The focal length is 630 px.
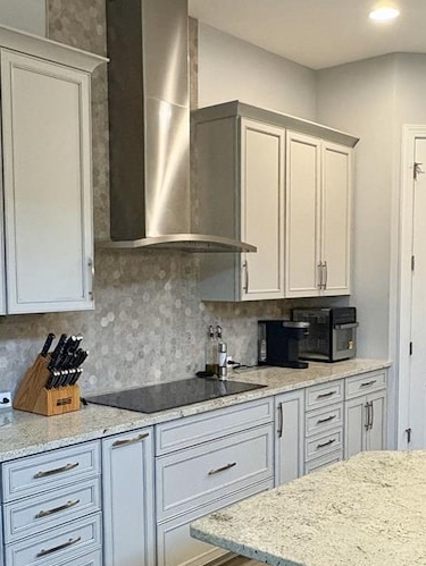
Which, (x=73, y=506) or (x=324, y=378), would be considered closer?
(x=73, y=506)

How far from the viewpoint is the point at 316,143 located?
414 centimetres

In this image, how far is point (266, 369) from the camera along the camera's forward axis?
4017 millimetres

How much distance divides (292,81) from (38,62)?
2299 mm

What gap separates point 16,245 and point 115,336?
0.89 meters

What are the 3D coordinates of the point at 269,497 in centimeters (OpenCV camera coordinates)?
(15, 58, 168)

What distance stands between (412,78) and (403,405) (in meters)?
2.19

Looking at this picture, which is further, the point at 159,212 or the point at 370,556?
the point at 159,212

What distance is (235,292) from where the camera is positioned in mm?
3645

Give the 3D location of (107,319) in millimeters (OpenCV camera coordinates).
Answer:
(-542, 190, 3260)

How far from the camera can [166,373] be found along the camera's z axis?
140 inches

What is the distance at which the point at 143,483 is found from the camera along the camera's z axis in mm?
2691

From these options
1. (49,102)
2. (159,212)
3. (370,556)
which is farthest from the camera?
(159,212)

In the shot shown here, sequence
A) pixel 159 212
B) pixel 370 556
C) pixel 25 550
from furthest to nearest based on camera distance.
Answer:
1. pixel 159 212
2. pixel 25 550
3. pixel 370 556

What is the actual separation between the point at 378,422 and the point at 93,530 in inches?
93.3

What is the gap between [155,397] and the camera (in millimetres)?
3090

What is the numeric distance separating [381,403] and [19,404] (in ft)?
8.11

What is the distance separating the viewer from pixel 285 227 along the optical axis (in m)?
3.93

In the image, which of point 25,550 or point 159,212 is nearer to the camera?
point 25,550

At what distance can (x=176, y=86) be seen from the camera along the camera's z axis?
331 cm

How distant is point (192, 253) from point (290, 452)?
4.21 ft

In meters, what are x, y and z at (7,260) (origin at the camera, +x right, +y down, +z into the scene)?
(-0.81, -0.09, 2.54)

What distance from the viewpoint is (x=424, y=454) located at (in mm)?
2089
